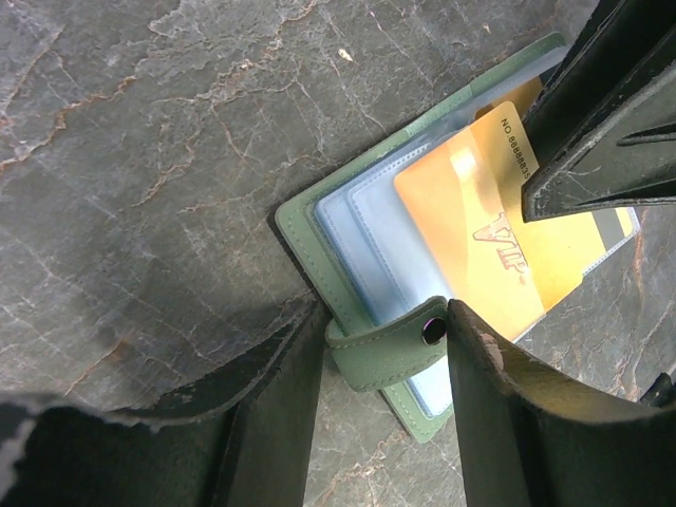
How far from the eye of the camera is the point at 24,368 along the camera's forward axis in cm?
12.1

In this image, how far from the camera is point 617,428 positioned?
0.04 m

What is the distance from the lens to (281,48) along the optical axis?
149 millimetres

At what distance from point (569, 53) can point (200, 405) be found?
164 mm

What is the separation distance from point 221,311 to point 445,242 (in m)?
0.08

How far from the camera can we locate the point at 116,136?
0.13 m

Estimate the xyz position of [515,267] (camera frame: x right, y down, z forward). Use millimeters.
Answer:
(70, 6, 173)

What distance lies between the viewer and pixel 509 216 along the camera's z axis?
168 mm

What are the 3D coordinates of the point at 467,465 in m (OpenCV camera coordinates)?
(0.031, 0.051, 0.106)

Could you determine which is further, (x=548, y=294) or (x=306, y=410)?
(x=548, y=294)

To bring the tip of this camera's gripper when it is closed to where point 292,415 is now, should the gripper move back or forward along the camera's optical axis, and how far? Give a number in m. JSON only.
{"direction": "back", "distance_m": 0.049}

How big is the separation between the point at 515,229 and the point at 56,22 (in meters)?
0.15

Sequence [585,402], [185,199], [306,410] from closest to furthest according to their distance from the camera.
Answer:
[585,402] < [306,410] < [185,199]

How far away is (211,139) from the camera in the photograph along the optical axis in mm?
140

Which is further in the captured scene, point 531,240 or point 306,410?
point 531,240

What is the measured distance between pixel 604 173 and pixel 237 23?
0.12 meters

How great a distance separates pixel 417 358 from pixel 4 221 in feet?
0.38

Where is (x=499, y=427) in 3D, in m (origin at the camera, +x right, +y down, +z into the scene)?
(0.027, 0.029, 0.074)

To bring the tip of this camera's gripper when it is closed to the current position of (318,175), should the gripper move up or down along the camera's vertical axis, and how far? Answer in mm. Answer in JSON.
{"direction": "up", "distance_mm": 45}

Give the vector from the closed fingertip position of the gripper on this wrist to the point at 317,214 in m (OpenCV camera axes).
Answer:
(-0.021, -0.031, -0.002)

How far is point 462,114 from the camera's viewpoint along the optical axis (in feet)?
0.57

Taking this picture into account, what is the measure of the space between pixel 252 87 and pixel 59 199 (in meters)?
0.06

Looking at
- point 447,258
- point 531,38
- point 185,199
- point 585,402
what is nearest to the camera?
point 585,402

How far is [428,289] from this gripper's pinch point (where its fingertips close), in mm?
23

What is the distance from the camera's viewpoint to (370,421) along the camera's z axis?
0.540ft

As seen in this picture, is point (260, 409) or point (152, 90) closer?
point (260, 409)

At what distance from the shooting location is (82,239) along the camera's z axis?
0.414 ft
